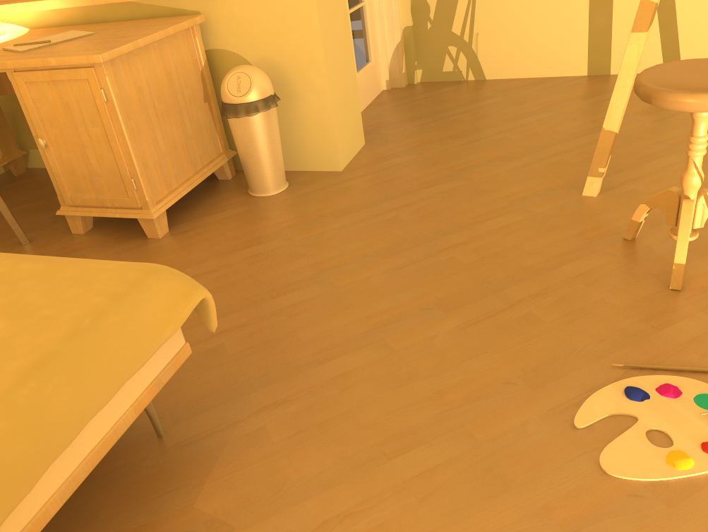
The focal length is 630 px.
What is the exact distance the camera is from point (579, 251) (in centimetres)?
200

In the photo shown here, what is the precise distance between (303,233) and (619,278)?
3.66 feet

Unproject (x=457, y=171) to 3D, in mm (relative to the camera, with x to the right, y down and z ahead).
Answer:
(440, -404, 2674)

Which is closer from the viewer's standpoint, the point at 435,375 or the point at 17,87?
the point at 435,375

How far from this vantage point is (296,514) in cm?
128

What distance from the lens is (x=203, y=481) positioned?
1.39 m

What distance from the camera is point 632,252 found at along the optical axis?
1.95 meters

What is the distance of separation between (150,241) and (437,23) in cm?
225

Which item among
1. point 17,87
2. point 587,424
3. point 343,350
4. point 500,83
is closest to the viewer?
point 587,424

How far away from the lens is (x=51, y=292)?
1.34 metres

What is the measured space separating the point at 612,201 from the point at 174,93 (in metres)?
1.75

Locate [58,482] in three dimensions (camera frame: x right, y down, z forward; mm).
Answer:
(-544, 399, 1154)

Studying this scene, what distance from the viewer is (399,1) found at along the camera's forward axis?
3.69 metres

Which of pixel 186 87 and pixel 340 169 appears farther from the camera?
pixel 340 169

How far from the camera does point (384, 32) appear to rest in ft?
12.2

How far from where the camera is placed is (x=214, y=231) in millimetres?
2486

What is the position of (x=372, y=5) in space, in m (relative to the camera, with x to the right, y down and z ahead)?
(0.11, -1.51, 3.63)

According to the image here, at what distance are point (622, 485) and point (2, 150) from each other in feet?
10.8

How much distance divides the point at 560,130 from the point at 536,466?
6.61 ft

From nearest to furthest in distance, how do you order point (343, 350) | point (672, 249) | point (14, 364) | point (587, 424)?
point (14, 364)
point (587, 424)
point (343, 350)
point (672, 249)

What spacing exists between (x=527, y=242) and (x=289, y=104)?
4.14 ft

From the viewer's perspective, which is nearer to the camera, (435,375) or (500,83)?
(435,375)

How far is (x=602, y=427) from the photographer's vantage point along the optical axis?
1372 mm
